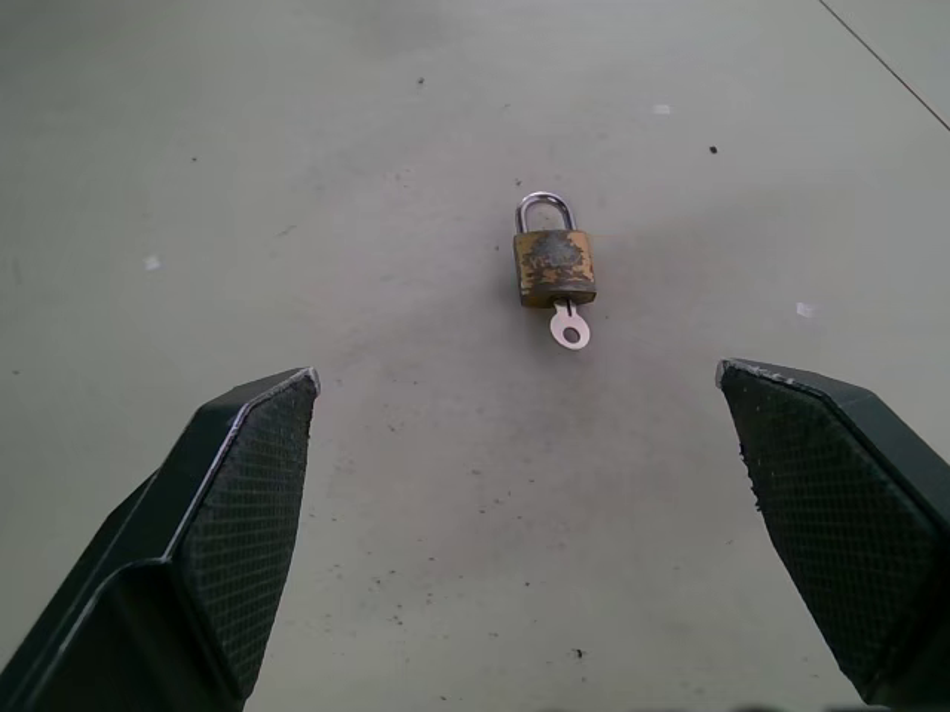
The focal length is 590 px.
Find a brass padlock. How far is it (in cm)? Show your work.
Location: (552, 258)
Opposite edges: (518, 276), (590, 265)
Size in pixels = √((590 - 518)² + (276 - 265)²) = 73 px
Actual size ≈ 2.4 cm
Distance from the camera = focal length × actual size / size in pixels = 590 × 2.4 / 73 = 19.4 cm
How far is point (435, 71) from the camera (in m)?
0.242
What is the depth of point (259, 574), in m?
0.073
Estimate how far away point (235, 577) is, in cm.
6.7
